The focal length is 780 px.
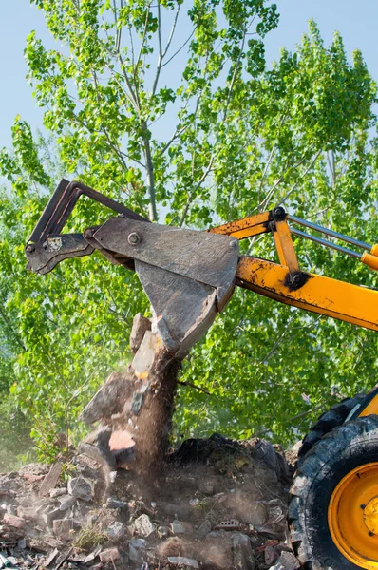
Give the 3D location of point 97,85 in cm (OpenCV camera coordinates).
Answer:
(-142, -308, 1216)

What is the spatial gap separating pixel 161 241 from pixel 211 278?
477 millimetres

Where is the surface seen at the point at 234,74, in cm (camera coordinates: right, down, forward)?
(74, -345, 1285)

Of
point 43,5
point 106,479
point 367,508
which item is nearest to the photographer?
point 367,508

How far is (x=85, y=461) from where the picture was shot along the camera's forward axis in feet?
22.2

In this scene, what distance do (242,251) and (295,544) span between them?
26.5 ft

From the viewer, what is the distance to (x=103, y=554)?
5520 millimetres

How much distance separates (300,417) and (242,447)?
236 inches

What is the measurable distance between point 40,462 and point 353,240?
4.66 m

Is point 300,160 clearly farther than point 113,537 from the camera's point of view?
Yes

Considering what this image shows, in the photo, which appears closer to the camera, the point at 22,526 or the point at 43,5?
the point at 22,526

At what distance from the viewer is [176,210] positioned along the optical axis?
1231cm

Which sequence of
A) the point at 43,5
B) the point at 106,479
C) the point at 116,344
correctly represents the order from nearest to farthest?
the point at 106,479 → the point at 116,344 → the point at 43,5

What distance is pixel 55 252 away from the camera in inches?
239

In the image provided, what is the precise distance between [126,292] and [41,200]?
2.13 m

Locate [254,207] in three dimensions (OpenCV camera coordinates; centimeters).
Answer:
(109, -129, 1312)

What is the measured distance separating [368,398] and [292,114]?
8047 mm

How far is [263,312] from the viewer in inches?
479

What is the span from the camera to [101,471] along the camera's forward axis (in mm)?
6488

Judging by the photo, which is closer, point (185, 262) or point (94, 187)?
point (185, 262)

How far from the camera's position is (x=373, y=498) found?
5.27 m

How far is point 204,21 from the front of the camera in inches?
490

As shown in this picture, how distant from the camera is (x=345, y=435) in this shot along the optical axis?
527 centimetres
